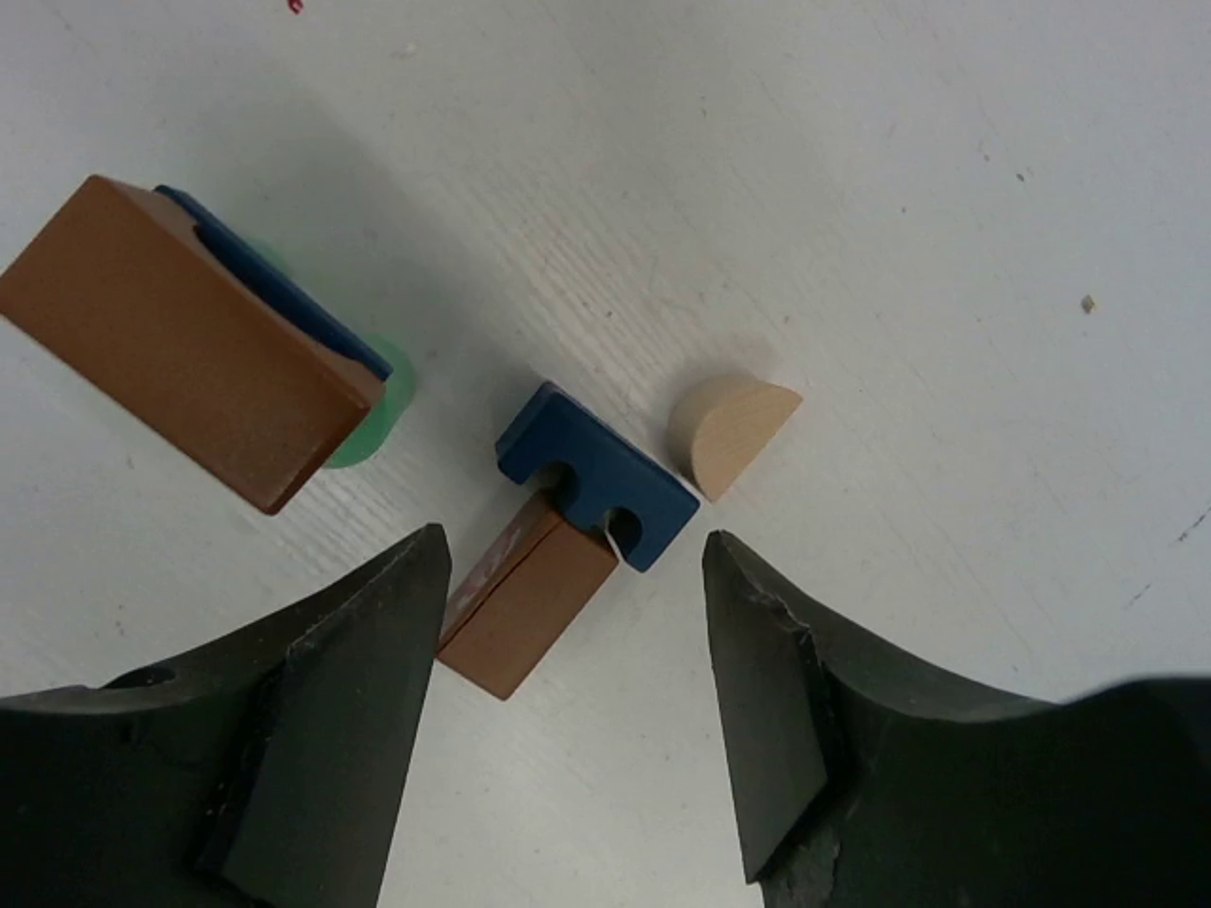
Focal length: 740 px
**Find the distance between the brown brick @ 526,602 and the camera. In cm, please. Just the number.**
23.2

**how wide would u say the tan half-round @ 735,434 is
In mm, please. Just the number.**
37

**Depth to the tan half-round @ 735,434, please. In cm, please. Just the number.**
23.1

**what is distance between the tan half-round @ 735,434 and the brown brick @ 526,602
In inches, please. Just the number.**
3.3

